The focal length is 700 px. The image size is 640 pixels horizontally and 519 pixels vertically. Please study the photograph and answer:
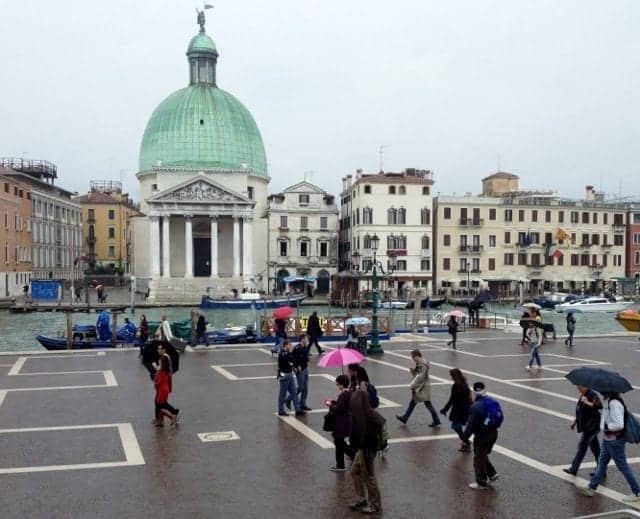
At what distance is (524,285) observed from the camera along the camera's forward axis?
77.3 meters

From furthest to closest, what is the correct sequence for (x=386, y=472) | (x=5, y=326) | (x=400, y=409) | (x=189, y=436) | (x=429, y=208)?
(x=429, y=208) > (x=5, y=326) > (x=400, y=409) > (x=189, y=436) > (x=386, y=472)

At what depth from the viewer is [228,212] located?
78.1 m

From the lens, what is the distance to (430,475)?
36.0ft

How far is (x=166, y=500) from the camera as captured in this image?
977 centimetres

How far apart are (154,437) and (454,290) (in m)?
64.1

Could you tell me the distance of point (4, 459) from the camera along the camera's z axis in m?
11.9

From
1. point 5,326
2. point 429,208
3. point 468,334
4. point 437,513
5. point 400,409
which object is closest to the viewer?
point 437,513

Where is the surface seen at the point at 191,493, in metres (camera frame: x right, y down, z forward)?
(-1.85, 3.37, 10.06)

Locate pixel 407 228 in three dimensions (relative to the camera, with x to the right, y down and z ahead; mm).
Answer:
(9275, -3286, 74000)

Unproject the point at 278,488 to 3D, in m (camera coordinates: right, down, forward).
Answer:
(-0.61, 3.38, 10.30)

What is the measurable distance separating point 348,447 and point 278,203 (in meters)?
70.1

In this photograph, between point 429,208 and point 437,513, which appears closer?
point 437,513

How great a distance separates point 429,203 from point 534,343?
53324mm

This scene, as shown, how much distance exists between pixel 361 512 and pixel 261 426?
5.29 metres

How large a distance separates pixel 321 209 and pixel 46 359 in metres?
56.3

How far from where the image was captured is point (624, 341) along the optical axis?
105 ft

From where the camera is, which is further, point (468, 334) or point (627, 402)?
point (468, 334)

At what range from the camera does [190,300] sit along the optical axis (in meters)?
72.8

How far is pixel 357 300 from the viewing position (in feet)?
226

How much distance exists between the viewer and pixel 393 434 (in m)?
13.6

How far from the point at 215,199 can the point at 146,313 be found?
19.6 meters
